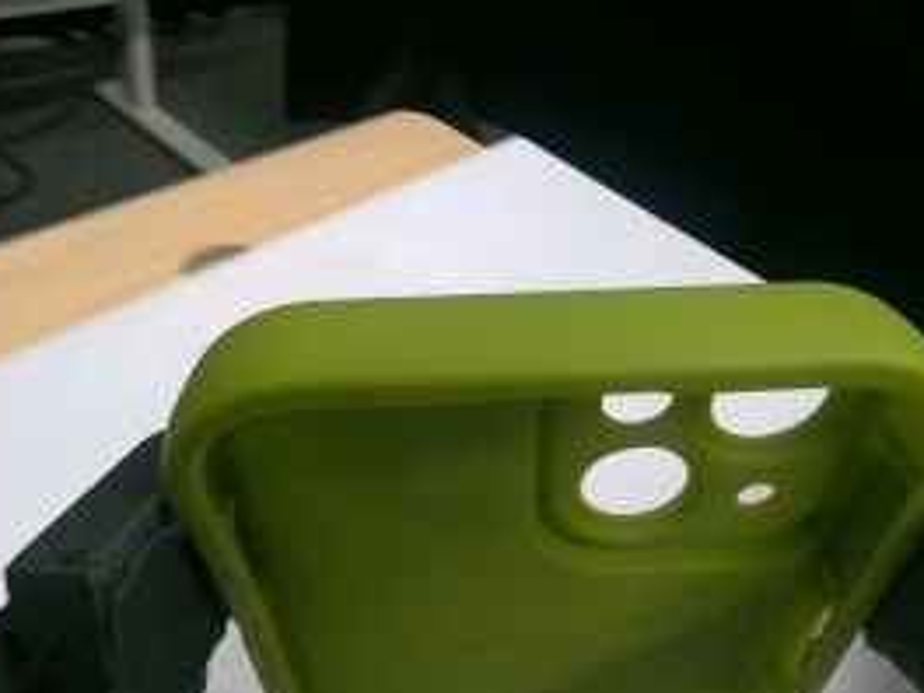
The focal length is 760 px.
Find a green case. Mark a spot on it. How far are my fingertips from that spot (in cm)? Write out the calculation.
Where the fingertips would meet: pixel (541, 452), depth ≈ 11.2 cm
Green case: pixel (547, 663), depth ≈ 10.0 cm
Ahead = object depth - fingertip depth = 10.0 - 11.2 = -1.2 cm
Right of the fingertips ≈ 0.0 cm
Down from the fingertips ≈ 2.7 cm
Distance = sqrt(ahead^2 + right^2 + down^2) = sqrt((-1.2)^2 + 0.0^2 + 2.7^2) = 3.0 cm
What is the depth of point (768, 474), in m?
0.084
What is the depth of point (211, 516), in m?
0.072
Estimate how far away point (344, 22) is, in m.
1.459
